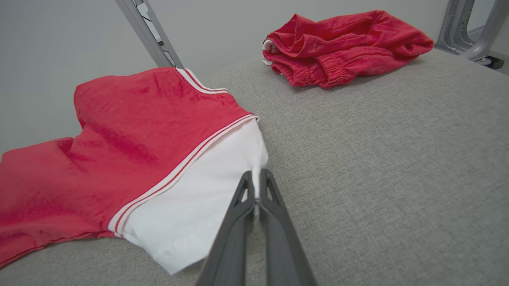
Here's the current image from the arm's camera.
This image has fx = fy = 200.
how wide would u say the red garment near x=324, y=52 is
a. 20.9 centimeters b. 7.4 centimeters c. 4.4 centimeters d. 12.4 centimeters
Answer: b. 7.4 centimeters
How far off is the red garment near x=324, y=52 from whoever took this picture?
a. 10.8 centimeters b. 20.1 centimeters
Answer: b. 20.1 centimeters
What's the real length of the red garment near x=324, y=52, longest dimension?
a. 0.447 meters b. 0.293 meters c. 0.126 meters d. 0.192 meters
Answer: d. 0.192 meters
